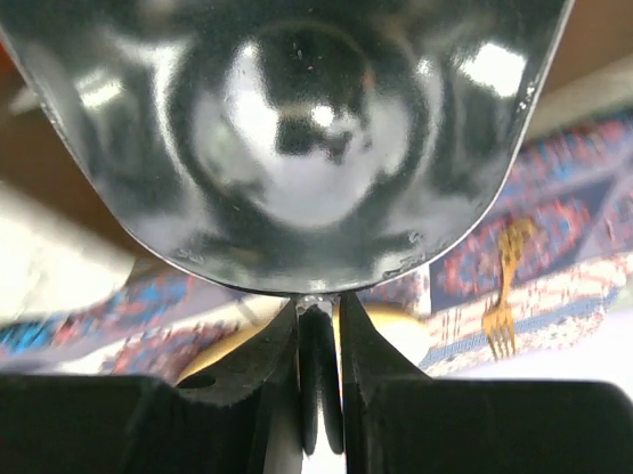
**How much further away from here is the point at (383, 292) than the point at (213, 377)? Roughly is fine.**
222 mm

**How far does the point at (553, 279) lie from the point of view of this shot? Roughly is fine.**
354 mm

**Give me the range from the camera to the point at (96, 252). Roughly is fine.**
184 mm

